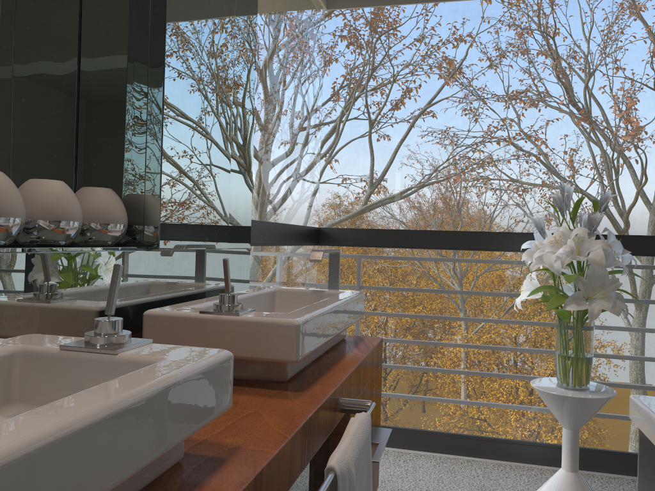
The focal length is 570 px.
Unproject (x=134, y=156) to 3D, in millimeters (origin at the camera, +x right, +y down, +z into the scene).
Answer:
(-463, -198, 1358)

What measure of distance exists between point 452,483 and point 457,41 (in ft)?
50.0

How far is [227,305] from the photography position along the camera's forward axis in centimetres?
118

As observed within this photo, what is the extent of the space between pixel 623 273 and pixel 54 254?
1.95 m

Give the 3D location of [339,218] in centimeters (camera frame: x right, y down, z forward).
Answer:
(33, -58, 1575)

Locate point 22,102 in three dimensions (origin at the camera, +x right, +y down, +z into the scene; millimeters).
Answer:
(-659, -296, 1225)

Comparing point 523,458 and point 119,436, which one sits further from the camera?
point 523,458

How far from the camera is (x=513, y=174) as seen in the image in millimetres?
4543

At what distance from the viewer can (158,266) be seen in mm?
1373

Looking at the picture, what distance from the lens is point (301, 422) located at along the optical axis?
96 cm

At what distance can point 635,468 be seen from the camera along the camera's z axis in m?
2.54

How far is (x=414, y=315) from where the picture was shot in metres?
7.11

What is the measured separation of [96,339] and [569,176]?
12620 millimetres

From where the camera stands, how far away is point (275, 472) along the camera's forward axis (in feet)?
2.69

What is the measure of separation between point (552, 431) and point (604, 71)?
104 feet

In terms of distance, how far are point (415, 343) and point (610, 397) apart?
15.2ft

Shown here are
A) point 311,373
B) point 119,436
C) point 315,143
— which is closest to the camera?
point 119,436

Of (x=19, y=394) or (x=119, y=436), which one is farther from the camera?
(x=19, y=394)

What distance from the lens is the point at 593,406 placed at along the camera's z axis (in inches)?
81.7

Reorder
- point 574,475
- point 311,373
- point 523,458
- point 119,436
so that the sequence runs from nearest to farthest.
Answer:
point 119,436
point 311,373
point 574,475
point 523,458

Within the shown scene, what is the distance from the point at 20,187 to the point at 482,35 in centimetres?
458

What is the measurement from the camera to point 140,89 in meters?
1.36

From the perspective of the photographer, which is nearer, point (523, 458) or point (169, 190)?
point (169, 190)
